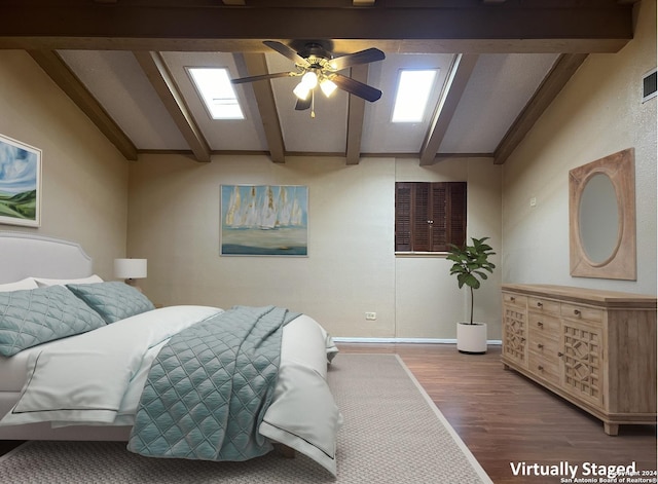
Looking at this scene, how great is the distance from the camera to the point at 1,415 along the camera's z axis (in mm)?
2207

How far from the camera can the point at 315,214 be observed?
5.71 meters

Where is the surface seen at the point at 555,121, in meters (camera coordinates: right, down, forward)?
(2.38, -1.26, 4.31)

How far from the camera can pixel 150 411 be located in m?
1.99

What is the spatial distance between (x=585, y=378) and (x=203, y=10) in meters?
4.01

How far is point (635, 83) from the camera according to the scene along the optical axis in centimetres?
316

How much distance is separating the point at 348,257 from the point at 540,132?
2.79m

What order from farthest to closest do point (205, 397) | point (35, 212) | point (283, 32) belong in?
point (35, 212)
point (283, 32)
point (205, 397)

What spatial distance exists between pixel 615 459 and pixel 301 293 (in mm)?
3949

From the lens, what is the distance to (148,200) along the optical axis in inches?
227

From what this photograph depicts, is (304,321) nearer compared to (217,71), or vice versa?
(304,321)

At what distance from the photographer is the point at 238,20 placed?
10.8ft

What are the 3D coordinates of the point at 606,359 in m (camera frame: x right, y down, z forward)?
(1.82, 0.77, 2.70)

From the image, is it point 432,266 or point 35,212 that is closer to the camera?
point 35,212

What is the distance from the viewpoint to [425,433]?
2598mm

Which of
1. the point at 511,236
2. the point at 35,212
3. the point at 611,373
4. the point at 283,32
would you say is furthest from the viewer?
the point at 511,236

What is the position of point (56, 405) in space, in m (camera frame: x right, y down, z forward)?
(-1.35, 0.81, 2.03)

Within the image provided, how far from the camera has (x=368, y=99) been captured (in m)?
3.21

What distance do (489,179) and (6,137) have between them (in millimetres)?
5446

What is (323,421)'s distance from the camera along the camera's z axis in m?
2.04

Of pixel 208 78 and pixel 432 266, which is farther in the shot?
pixel 432 266

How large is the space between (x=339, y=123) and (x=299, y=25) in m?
1.87

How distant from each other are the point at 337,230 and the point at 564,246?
276cm
